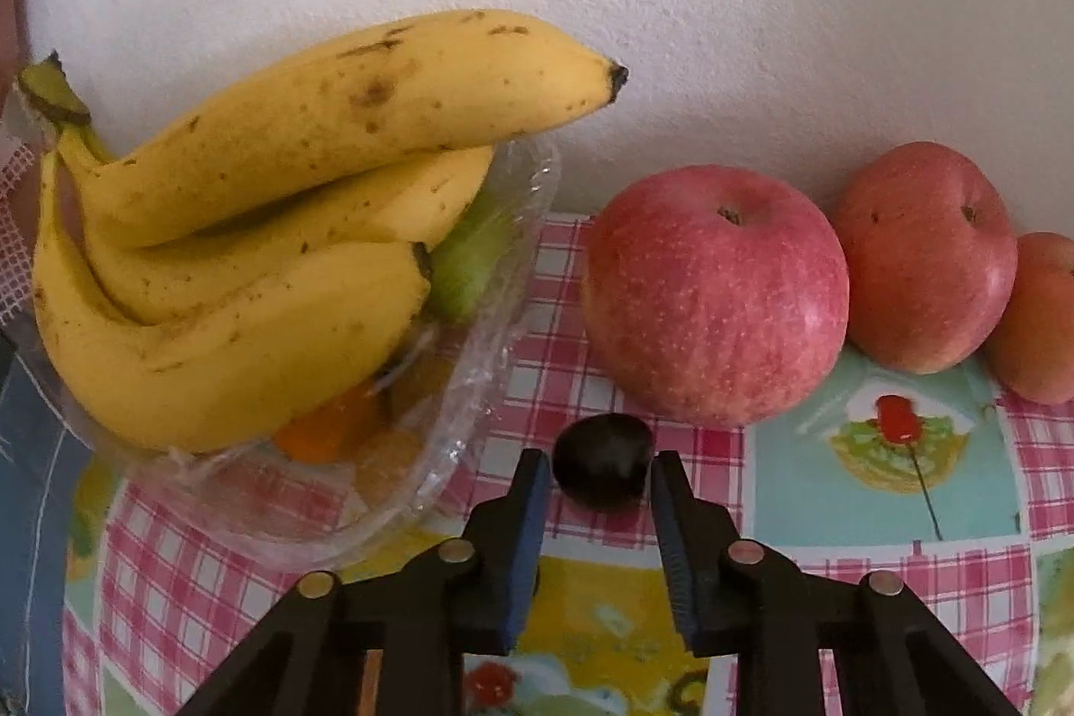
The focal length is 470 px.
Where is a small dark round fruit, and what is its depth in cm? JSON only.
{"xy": [603, 460], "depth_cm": 11.5}
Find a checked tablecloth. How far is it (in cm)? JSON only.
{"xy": [854, 566], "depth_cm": 11.3}
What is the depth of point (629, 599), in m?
0.110
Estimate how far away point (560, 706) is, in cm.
9.2
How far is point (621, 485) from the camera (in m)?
0.115
